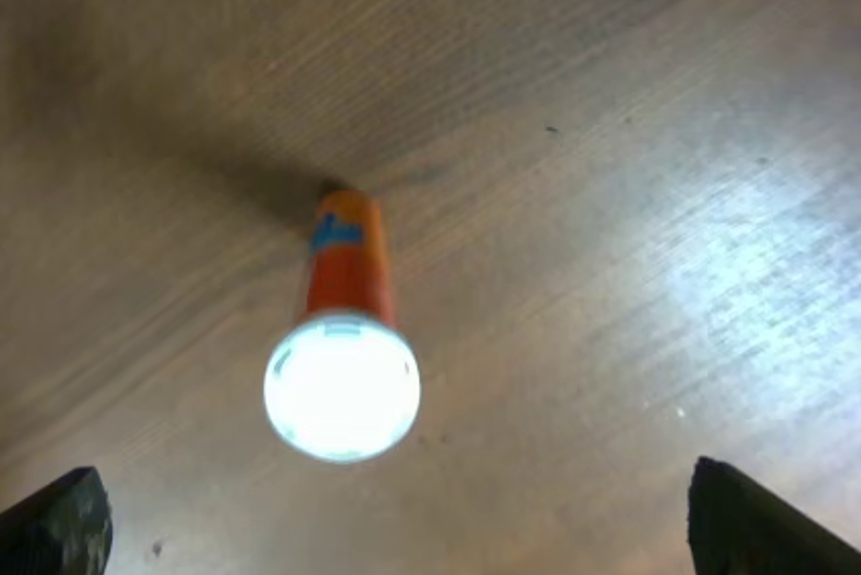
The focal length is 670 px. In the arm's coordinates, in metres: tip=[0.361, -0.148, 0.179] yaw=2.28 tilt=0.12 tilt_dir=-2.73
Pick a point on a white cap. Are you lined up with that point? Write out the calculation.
White cap: at (342, 387)
Spot straight below the gripper: (366, 344)
Gap right in the image: about -0.006 m
Gap up in the image: about -0.011 m
Image right, in the arm's axes = (cos(yaw), sin(yaw)) = (cos(2.28), sin(2.28)) = (-0.651, 0.759)
Image up, in the arm's axes = (-sin(yaw), cos(yaw)) = (-0.759, -0.651)
Move = gap right * image right + gap up * image up = -0.006 * (-0.651, 0.759) + (-0.011) * (-0.759, -0.651) = (0.012, 0.003) m
New position = tip + move = (0.361, -0.148) + (0.012, 0.003) = (0.373, -0.145) m
Distance to move = sqrt(0.012^2 + 0.003^2) = 0.012 m
Lined up (within 0.02 m)? 0.012 < 0.02, so yes
